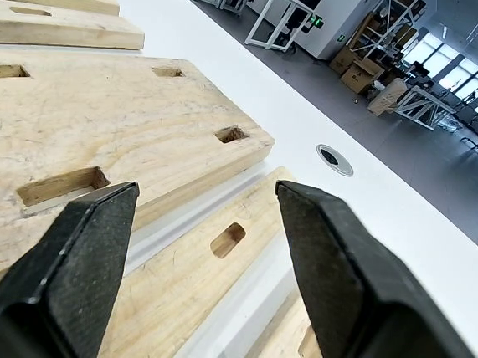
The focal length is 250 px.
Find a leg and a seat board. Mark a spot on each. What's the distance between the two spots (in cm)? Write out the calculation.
Leg: pixel (195, 278), depth ≈ 12.2 cm
Seat board: pixel (69, 124), depth ≈ 14.0 cm
Gap in the image plane ≈ 10.4 cm
Depth gap = 14.0 − 12.2 = 1.8 cm
Distance = √(gap in the image plane² + depth gap²) = √(10.4² + 1.8²) = 10.6 cm
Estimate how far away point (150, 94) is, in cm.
19.7
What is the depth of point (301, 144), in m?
0.324
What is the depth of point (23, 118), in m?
0.129
